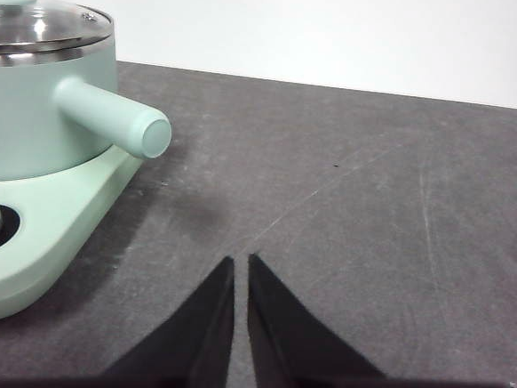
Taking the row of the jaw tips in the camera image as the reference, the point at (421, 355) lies below it.
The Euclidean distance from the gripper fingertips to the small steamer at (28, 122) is 0.211 meters.
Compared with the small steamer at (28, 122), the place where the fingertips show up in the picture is lower.
